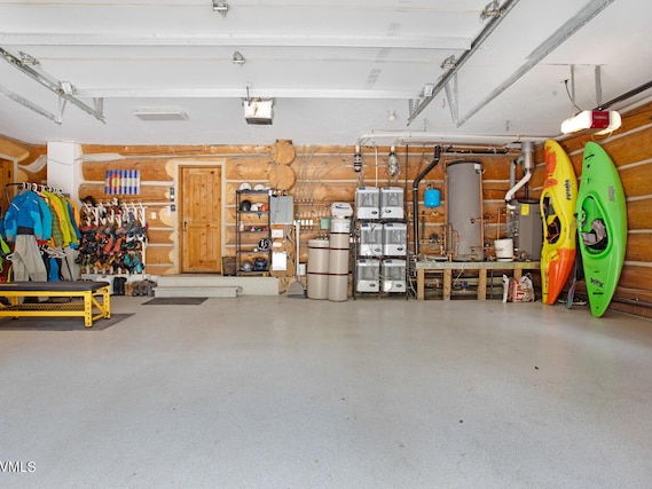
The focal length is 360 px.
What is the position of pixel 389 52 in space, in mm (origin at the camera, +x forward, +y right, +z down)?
(3765, 658, -2022)

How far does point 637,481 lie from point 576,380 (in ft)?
4.30

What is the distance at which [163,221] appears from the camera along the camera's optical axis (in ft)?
24.7

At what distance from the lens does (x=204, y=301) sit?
248 inches

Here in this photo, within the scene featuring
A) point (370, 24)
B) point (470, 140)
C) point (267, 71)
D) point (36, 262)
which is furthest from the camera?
point (470, 140)

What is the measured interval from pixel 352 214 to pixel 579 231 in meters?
3.76

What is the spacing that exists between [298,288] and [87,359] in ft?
13.4

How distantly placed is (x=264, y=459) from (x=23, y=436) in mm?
1403

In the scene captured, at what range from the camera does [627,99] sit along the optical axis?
16.1 ft

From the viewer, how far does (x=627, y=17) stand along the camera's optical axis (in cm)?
320

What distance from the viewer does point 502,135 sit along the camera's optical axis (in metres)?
6.73

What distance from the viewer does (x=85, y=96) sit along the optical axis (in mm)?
4680

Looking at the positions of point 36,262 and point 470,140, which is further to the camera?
point 470,140

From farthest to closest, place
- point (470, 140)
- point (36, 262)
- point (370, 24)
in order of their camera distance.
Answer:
point (470, 140)
point (36, 262)
point (370, 24)

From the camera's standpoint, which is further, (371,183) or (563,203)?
(371,183)

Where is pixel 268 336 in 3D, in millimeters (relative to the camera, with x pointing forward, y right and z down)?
(4105, -664, 1057)

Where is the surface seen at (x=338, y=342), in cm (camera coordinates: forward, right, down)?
(384, 13, 106)

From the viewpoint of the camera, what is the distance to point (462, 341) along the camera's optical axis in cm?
395

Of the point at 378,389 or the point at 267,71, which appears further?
the point at 267,71

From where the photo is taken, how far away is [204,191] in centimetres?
805

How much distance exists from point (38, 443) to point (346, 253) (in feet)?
16.6

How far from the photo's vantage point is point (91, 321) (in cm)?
444

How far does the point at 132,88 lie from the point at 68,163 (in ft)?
12.4
